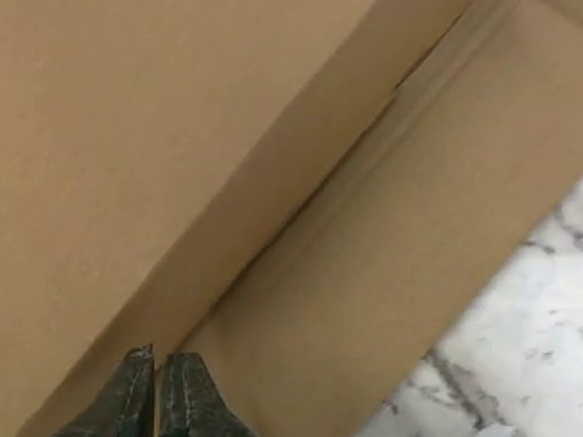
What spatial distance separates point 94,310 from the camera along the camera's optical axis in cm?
13.4

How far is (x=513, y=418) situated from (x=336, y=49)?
4.17 inches

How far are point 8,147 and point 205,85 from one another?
4.3cm

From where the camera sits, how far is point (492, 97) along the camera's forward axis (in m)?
0.190

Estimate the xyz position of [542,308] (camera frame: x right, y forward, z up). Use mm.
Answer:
(62, 185, -23)

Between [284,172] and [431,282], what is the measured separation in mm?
54

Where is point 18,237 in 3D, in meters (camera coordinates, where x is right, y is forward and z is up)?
(-0.055, 0.138, -0.004)

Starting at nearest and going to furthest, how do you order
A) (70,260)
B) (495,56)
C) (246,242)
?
(70,260) → (246,242) → (495,56)

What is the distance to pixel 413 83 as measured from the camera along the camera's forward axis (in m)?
0.192

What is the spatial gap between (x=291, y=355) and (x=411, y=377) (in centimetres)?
3.1

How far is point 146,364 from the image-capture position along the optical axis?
129 mm

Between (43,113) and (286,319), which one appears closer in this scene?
(43,113)

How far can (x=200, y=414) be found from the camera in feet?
0.334

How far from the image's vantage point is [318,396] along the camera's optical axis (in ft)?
0.605

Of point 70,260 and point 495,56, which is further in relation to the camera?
point 495,56

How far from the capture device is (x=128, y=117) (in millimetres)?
138

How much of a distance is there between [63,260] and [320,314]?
0.246ft

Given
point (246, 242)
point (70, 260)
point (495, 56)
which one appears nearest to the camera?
point (70, 260)

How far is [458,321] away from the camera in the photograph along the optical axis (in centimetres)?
18.6

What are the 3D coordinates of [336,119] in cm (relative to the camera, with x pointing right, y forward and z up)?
(0.9, 16.2, 2.2)

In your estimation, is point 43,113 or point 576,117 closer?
point 43,113

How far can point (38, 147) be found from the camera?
14.0 cm

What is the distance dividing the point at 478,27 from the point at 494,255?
0.191 ft
